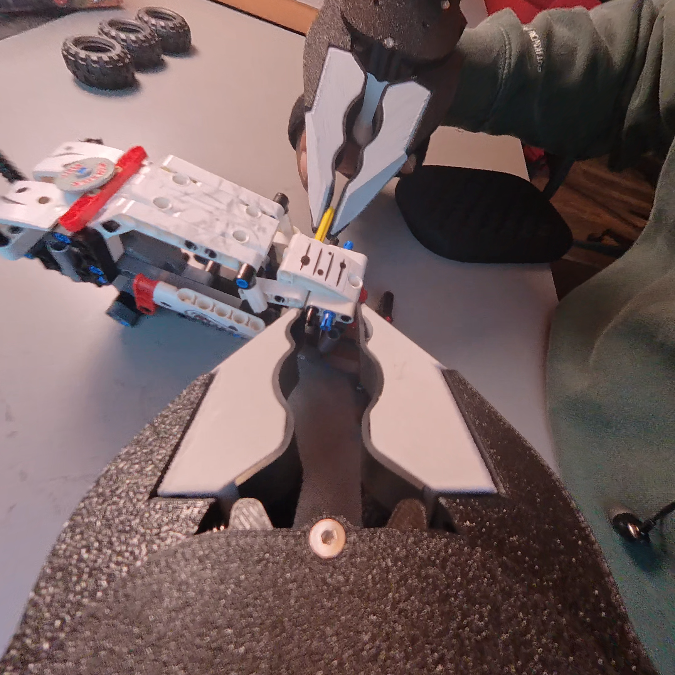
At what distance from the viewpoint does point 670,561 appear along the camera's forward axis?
15.4 cm

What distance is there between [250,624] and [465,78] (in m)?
0.35

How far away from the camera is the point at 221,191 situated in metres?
0.14

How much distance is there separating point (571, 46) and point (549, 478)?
0.36 m

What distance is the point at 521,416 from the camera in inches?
8.46

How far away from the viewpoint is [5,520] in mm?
129

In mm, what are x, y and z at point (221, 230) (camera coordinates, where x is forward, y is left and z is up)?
(131, 49, 45)

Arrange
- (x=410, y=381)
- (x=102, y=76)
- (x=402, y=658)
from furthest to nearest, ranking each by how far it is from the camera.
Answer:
(x=102, y=76), (x=410, y=381), (x=402, y=658)

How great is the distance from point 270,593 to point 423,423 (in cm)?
4.8

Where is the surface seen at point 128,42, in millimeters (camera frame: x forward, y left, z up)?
(314, 210, 294)

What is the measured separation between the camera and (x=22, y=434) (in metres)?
0.15

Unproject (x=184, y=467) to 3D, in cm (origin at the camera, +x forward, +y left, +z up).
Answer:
(6.7, 3.3, -2.8)

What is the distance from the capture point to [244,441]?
7.3 centimetres

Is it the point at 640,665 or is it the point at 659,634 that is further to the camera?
the point at 659,634

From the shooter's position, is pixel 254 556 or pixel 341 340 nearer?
pixel 254 556

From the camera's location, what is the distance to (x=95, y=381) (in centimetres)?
16.5

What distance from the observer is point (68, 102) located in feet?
0.92

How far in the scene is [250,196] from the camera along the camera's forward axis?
14.5 centimetres

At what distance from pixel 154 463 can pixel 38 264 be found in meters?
0.20

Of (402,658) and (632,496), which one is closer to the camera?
(402,658)

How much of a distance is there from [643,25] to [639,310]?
0.26 m

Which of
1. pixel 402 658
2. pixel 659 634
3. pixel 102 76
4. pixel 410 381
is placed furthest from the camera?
pixel 102 76

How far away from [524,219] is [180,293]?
32.5 cm
